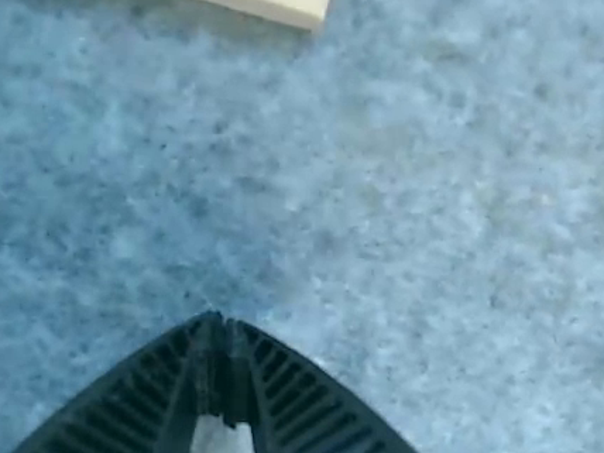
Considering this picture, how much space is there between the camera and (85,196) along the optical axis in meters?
0.121

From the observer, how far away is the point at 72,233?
12.1 centimetres

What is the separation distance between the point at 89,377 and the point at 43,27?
0.223 feet

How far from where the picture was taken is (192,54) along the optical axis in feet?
0.409

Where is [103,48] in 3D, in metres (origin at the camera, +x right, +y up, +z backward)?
(-0.039, 0.035, -0.122)

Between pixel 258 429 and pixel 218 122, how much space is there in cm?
5.9

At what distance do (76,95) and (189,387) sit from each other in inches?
2.36

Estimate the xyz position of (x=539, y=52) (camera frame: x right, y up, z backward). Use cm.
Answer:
(5.0, 3.6, -13.6)

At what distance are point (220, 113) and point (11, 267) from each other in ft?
0.163

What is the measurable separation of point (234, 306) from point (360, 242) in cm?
2.9

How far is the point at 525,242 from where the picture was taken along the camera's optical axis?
0.137m

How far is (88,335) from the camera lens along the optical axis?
0.399 feet

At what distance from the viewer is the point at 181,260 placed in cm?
12.4

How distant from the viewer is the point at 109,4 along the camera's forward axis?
122mm

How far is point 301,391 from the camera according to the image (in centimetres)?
10.0

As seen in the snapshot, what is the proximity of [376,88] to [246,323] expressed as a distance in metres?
0.054

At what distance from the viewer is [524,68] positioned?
135mm

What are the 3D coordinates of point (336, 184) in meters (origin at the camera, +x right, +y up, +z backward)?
(0.007, 0.009, -0.129)
